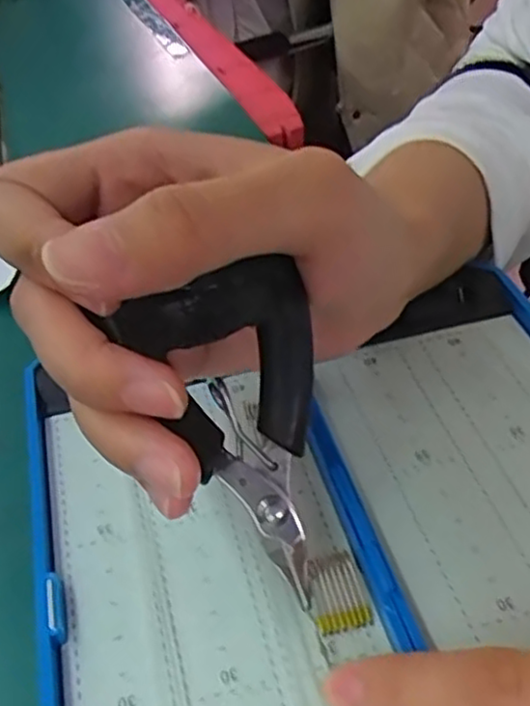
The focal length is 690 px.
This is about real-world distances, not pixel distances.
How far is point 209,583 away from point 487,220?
0.168m

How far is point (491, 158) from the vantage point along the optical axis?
268 millimetres

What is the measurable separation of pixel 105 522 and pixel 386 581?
0.272 feet

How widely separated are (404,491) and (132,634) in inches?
3.45

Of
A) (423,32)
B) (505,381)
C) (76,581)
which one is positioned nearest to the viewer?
(76,581)

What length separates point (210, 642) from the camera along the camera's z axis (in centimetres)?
17.1

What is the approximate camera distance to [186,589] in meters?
0.182

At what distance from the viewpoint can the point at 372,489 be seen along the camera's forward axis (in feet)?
0.667

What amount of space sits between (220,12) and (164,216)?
2.683 feet

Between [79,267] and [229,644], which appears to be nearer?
[79,267]

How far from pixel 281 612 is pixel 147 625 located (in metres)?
0.035

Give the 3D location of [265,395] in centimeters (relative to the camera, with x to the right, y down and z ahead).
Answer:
(0.0, 1.1, 16.7)

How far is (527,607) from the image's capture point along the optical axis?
174 millimetres

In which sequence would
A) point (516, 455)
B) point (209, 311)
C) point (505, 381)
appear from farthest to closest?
point (505, 381) > point (516, 455) > point (209, 311)

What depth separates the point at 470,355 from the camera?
24.5 centimetres

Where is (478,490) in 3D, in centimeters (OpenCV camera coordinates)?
(6.2, 4.0, 20.3)

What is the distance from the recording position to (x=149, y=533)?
19.6 centimetres

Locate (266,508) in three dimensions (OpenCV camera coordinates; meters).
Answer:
(0.000, 0.038, 0.164)

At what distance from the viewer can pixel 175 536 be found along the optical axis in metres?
0.195

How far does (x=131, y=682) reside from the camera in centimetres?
16.4

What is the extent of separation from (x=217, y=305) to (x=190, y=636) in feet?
0.280

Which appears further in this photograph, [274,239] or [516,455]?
[516,455]
